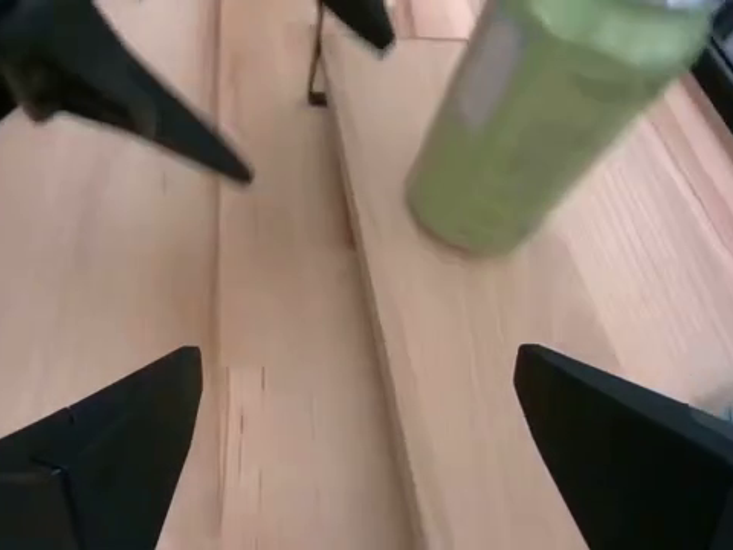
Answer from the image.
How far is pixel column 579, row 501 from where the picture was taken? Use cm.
around 8.9cm
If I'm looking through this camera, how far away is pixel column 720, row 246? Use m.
around 0.277m
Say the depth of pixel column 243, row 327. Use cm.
around 24.2cm
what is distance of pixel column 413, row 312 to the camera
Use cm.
around 21.7cm
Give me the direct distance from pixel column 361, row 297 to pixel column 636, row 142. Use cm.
around 19.0cm
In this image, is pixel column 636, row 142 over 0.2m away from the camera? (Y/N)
Y
